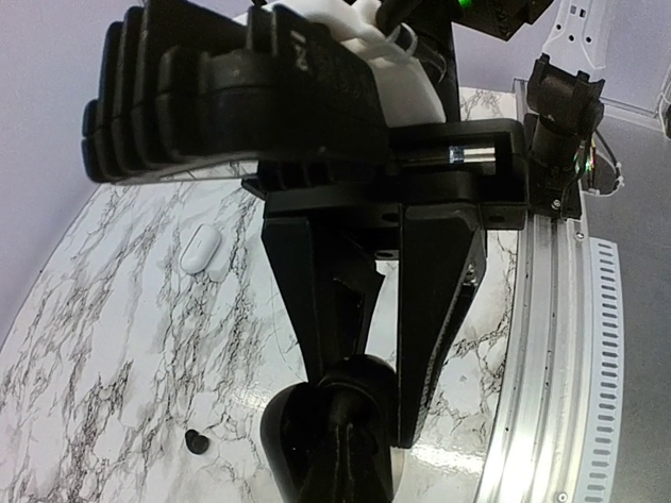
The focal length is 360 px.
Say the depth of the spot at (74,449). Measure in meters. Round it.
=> around 0.31 meters
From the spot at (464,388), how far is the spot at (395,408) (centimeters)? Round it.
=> around 22 centimeters
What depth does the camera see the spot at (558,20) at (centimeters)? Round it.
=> around 26 centimeters
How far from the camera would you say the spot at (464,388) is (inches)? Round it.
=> around 11 inches
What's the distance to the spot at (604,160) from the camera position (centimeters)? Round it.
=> around 40 centimeters
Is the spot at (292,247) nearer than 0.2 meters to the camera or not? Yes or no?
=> yes
